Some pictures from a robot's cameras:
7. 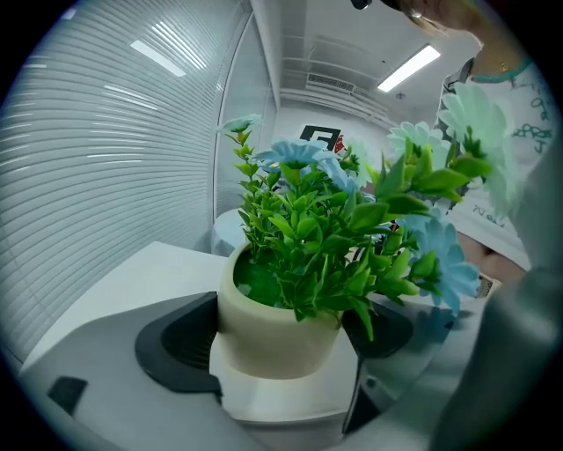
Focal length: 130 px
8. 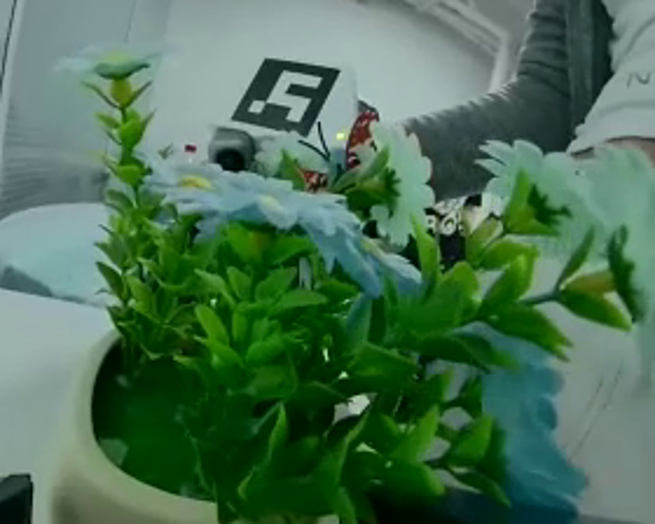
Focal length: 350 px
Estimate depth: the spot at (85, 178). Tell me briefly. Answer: 50.3 in.
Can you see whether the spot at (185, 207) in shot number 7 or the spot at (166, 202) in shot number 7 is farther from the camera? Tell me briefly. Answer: the spot at (185, 207) in shot number 7
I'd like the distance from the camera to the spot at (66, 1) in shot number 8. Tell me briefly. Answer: It's roughly 28.6 in from the lens.
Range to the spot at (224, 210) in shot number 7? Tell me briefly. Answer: 40.9 in from the camera.
